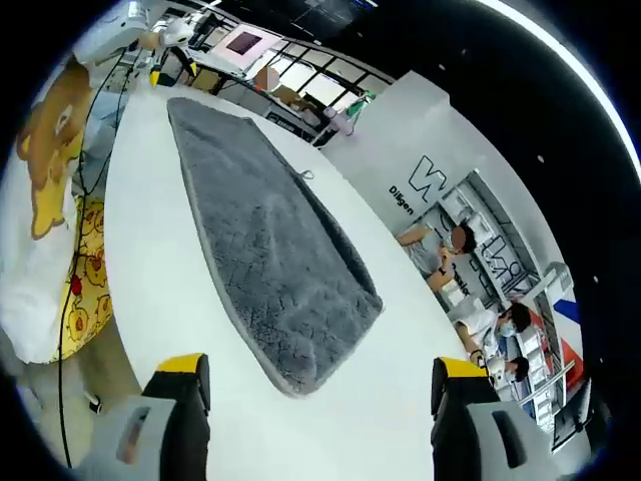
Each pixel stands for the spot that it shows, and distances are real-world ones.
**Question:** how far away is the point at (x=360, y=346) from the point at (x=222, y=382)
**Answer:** 21.0 centimeters

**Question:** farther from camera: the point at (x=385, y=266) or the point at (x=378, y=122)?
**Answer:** the point at (x=378, y=122)

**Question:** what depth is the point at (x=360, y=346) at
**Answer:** 29.2 centimeters

